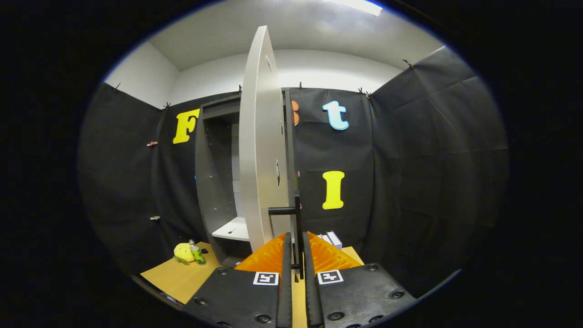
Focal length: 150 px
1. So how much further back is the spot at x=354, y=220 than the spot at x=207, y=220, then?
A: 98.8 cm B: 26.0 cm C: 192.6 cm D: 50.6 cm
D: 50.6 cm
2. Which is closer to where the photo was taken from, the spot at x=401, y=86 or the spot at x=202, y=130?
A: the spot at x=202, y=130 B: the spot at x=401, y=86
A: the spot at x=202, y=130
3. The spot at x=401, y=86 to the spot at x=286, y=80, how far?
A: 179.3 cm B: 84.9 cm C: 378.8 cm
B: 84.9 cm
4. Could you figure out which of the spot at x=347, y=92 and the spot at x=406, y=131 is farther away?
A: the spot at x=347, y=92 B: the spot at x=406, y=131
A: the spot at x=347, y=92
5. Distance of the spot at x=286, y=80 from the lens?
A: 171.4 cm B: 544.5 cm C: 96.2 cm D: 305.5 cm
C: 96.2 cm
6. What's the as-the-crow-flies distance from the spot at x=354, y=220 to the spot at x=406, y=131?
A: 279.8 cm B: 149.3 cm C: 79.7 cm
C: 79.7 cm
